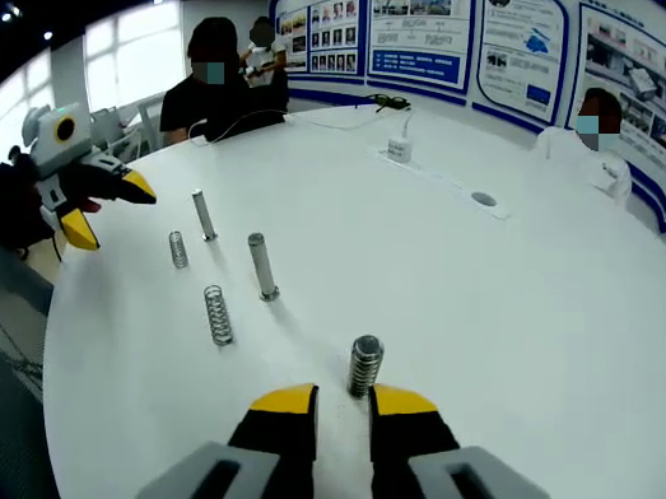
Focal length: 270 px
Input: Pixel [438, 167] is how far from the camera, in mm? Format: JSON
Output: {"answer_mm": 436}
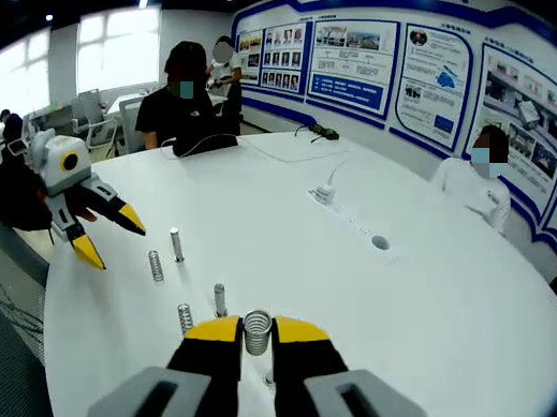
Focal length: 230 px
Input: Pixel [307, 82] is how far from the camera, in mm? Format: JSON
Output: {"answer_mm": 2614}
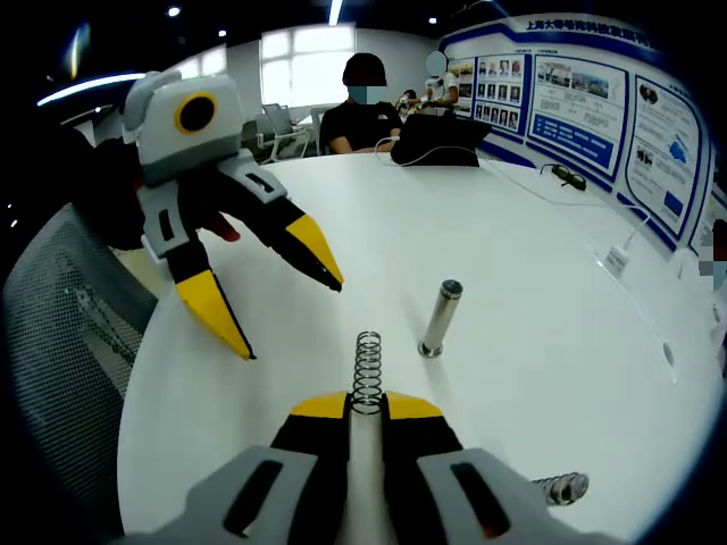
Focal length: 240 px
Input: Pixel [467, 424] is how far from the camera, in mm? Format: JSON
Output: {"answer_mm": 112}
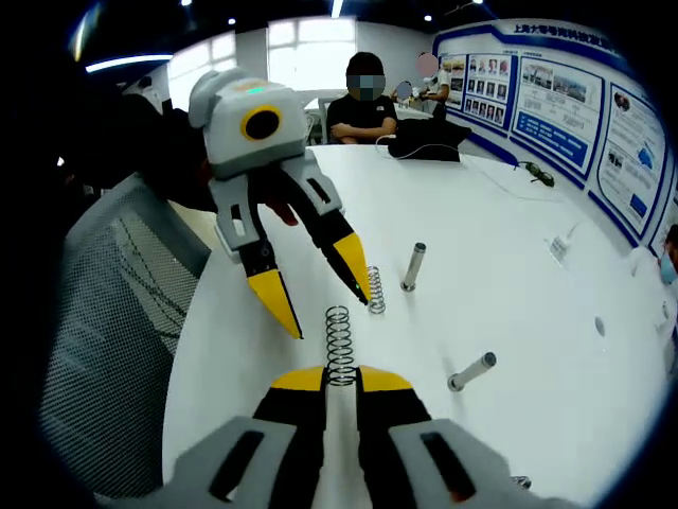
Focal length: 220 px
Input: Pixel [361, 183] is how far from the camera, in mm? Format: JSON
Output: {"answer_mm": 412}
